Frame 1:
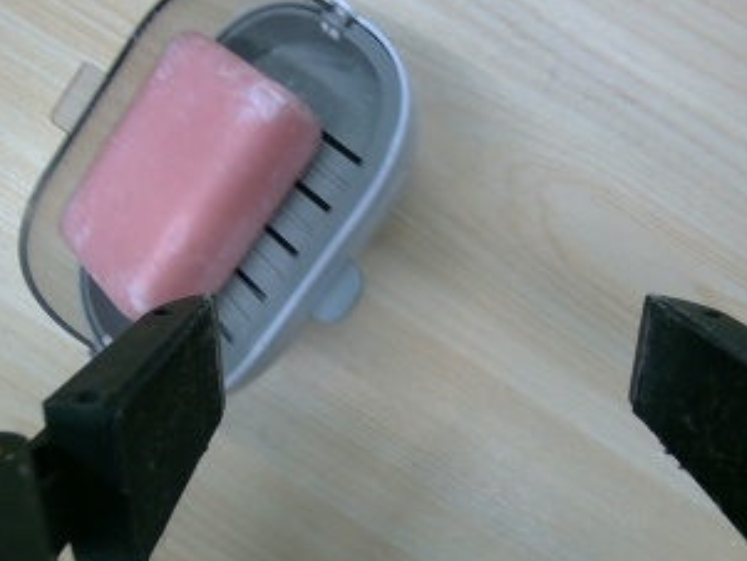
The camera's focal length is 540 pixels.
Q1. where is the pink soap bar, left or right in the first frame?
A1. left

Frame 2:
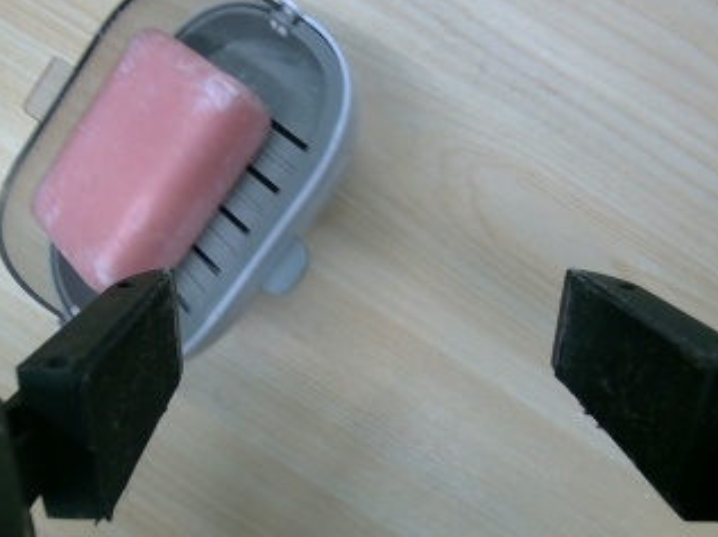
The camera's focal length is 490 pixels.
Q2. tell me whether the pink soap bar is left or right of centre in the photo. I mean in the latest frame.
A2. left

